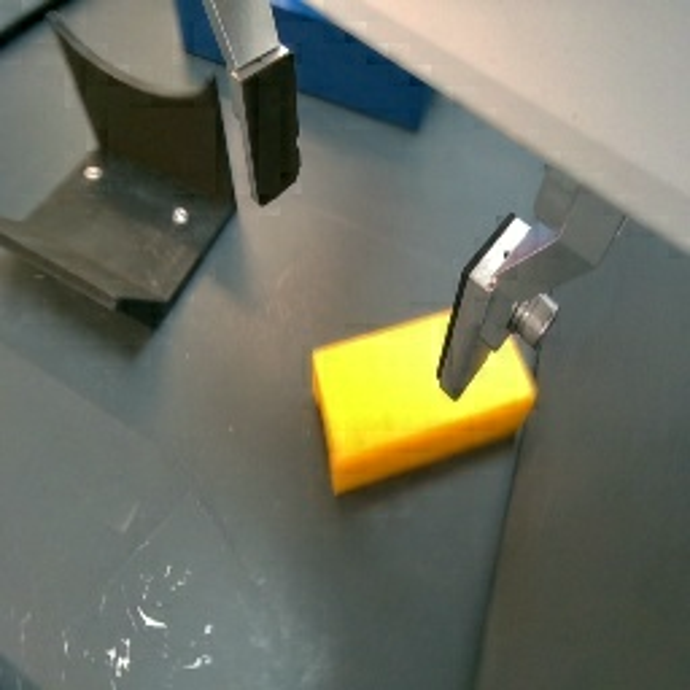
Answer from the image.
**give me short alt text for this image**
Wrist camera view of two gripper fingers above a grey work surface with a few objects on it.

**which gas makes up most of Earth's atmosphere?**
Nitrogen

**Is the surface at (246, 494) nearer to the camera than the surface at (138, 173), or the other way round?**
The surface at (246, 494) is nearer.

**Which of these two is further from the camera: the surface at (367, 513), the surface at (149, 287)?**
The surface at (149, 287) is further.

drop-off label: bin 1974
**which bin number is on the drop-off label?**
Bin 1974

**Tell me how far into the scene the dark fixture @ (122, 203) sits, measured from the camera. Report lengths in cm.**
It's about 28.5 centimeters away.

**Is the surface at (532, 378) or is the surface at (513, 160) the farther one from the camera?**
I'd go with the surface at (513, 160).

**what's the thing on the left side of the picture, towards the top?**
It's a dark bracket or cradle with a curved cutout in its upright plate and two screws in its base.

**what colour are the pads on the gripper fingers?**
The finger pads are black.

